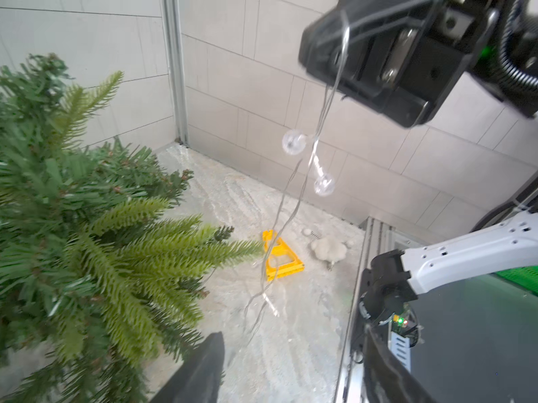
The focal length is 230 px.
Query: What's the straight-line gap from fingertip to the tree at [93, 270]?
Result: About 16.1 cm.
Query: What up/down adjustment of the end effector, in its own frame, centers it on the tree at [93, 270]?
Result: 2.2 cm down.
